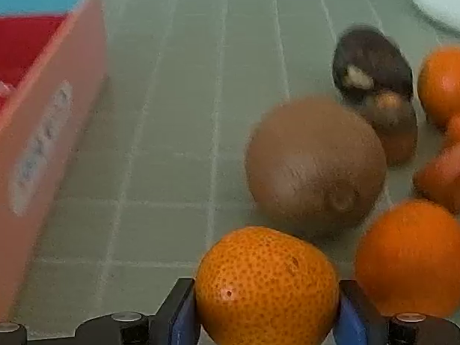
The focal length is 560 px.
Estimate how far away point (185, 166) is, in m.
0.255
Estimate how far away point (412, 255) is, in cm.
16.9
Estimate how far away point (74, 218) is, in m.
0.223
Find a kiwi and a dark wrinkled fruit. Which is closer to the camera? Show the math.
Kiwi: pixel (316, 166), depth ~ 19.5 cm
Dark wrinkled fruit: pixel (366, 65), depth ~ 28.7 cm
Depths: 19.5 < 28.7
Closer: kiwi
